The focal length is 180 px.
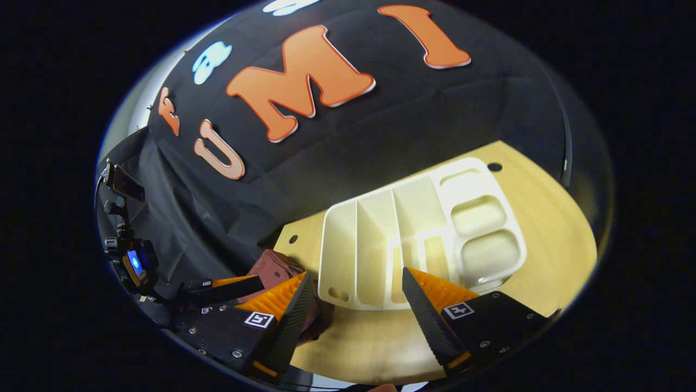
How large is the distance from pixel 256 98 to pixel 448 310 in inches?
22.46

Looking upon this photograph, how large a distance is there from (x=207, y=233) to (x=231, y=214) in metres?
0.186

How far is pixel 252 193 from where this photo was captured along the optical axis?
0.697m

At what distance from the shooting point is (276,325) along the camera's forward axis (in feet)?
0.205

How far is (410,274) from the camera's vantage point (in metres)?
0.124

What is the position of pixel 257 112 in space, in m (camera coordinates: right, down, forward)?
(-0.260, -0.286, 0.390)

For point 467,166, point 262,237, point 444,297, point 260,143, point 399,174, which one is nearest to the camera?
point 444,297

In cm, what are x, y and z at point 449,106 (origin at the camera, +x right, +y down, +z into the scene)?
(26.8, -28.3, 34.4)

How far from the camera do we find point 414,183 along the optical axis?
0.303 m

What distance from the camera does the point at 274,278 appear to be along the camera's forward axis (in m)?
0.463

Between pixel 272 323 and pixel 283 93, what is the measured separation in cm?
49.3

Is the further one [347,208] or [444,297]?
[347,208]

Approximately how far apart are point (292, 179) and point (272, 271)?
0.368 metres

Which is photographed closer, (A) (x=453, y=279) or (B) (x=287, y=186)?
(A) (x=453, y=279)

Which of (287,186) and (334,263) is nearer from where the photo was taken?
(334,263)

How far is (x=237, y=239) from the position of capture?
762 millimetres

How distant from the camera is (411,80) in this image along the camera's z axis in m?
0.301

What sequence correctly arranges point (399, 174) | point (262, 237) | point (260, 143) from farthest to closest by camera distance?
point (262, 237) → point (399, 174) → point (260, 143)

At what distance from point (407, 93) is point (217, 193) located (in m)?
0.982

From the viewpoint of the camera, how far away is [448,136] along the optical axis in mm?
433

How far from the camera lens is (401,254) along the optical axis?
361 mm

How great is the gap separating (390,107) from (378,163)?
0.701 ft

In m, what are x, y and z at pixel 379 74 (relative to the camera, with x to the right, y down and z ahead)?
(0.070, -0.329, 0.297)
